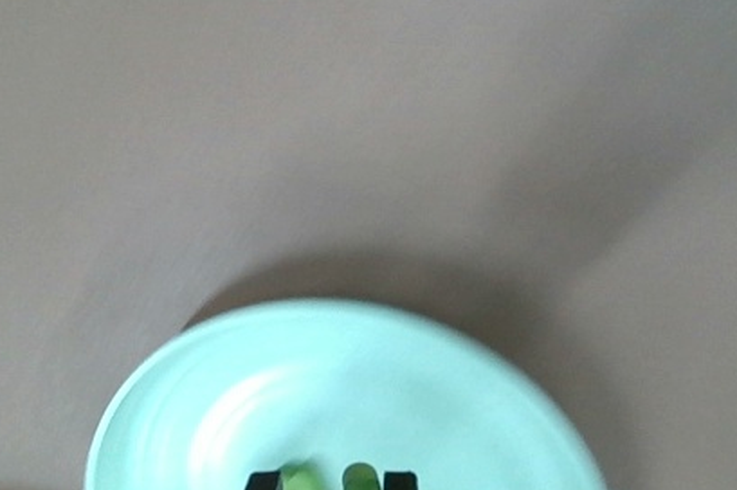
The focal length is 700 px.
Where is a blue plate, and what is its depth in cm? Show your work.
Position in the image: (328, 384)
Edge pixels: (92, 447), (582, 441)
Apparent size = √((582 − 92)² + (447 − 441)²) = 490 px
Physical size ≈ 17.7 cm
Depth = focal length × physical size / apparent size = 700 × 17.7 / 490 = 25.3 cm
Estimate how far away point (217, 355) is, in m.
0.256
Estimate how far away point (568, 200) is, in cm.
23.0
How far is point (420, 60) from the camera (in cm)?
22.4
